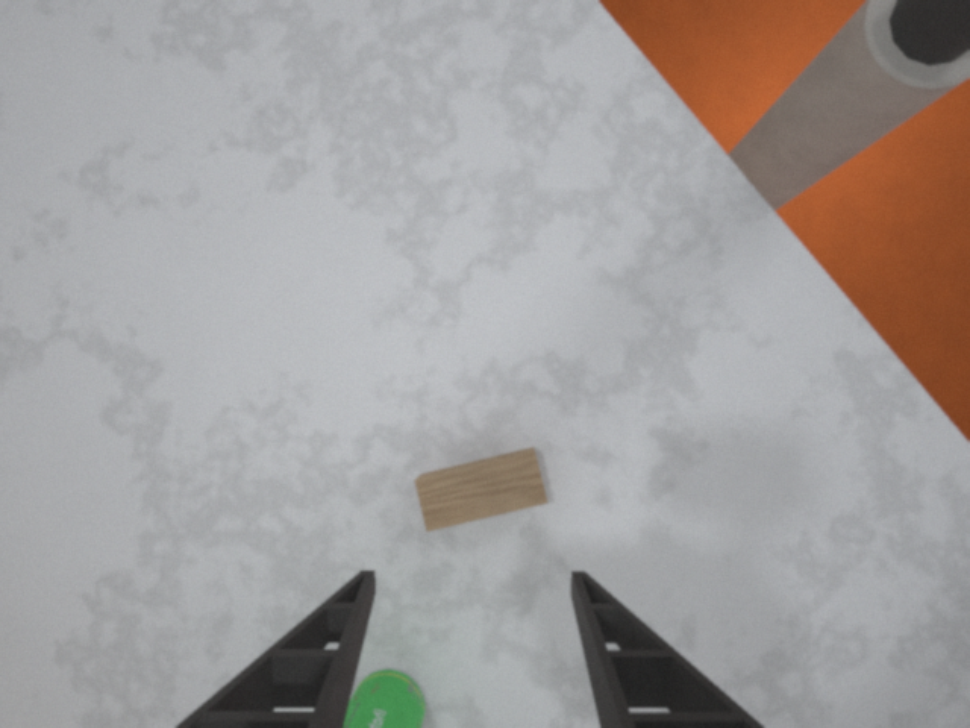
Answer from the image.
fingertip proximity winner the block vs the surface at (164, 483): block
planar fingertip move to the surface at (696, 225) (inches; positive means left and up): [-6.4, +3.9]
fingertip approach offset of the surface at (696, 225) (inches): 12.0
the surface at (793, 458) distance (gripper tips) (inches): 13.7
